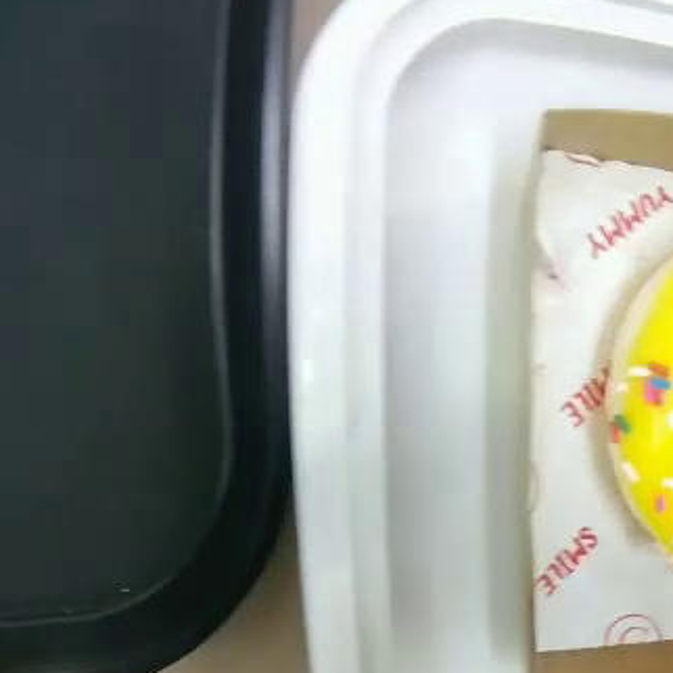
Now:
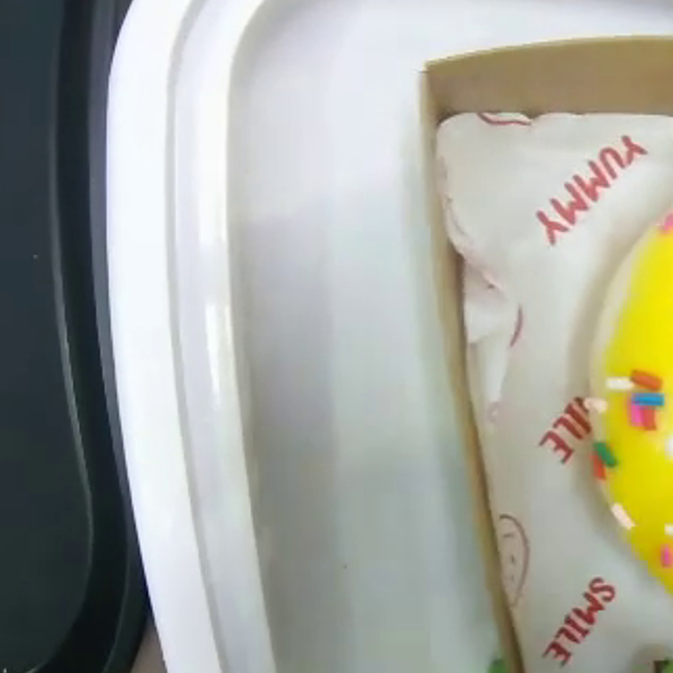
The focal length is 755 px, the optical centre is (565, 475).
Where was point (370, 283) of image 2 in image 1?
[472, 269]
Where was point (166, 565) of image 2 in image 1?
[317, 471]
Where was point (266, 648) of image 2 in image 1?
[384, 545]
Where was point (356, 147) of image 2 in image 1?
[466, 166]
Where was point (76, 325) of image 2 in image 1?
[231, 286]
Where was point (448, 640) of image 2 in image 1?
[510, 555]
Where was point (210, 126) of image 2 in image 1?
[374, 142]
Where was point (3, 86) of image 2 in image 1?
[172, 87]
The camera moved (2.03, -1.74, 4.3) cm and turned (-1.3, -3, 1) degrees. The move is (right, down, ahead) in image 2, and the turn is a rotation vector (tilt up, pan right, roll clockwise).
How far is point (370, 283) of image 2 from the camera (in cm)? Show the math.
In image 1: (472, 269)
Lens distortion: too large to triangulate
Depth ≈ 12.6 cm
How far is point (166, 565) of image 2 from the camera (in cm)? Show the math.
In image 1: (317, 471)
Lens distortion: too large to triangulate
Depth ≈ 10.7 cm
